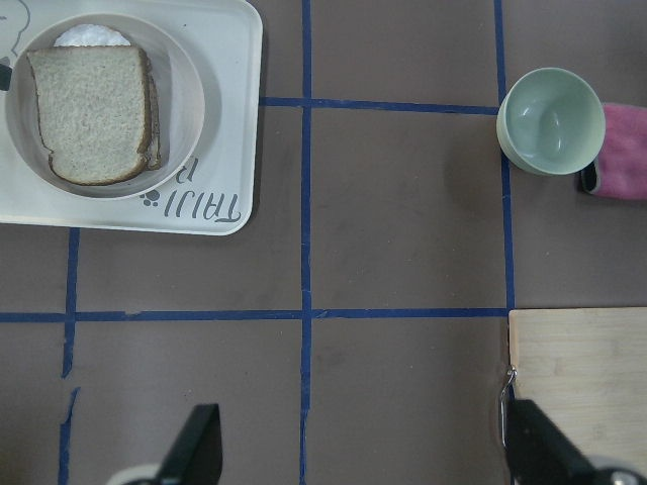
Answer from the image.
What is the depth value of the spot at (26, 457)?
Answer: 46.6 centimeters
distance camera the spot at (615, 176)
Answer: 55.1 centimeters
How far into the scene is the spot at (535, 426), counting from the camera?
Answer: 12.7 centimeters
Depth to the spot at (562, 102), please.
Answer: 53.6 centimeters
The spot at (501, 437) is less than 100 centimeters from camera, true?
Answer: yes
